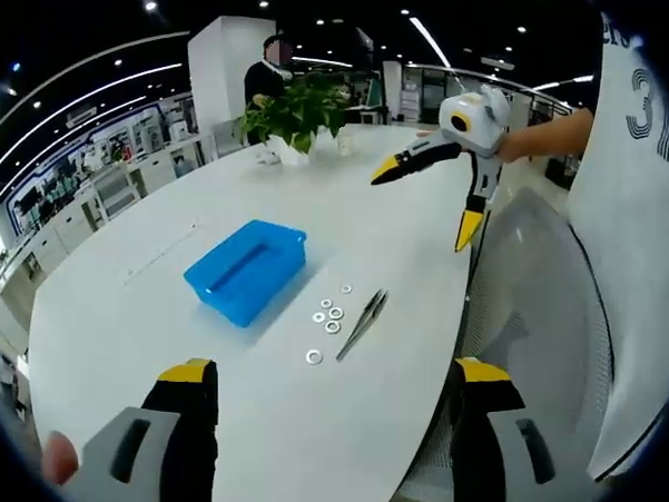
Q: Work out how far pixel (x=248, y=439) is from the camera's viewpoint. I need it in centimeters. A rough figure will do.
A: 17
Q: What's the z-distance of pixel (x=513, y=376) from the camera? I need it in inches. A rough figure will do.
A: 6
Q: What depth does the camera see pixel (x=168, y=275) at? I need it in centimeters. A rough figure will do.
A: 37
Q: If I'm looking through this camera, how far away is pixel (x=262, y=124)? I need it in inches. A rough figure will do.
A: 26
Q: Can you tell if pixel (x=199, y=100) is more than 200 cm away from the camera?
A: Yes
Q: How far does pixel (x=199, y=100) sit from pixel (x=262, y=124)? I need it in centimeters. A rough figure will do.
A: 322
